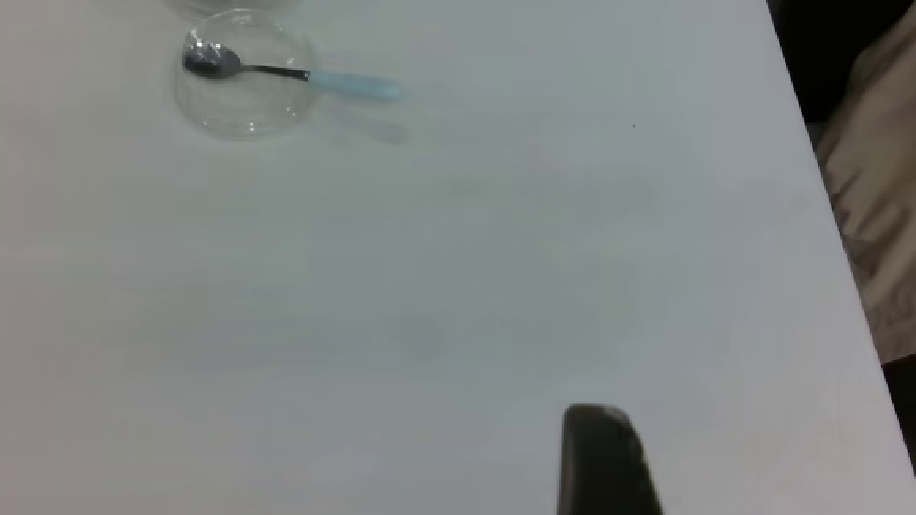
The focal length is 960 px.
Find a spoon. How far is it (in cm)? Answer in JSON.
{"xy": [209, 59], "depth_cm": 57.6}
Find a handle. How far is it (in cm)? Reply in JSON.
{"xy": [376, 89], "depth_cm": 57.2}
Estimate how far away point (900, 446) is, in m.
0.47
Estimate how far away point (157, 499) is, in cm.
45.0
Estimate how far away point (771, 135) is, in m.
0.56
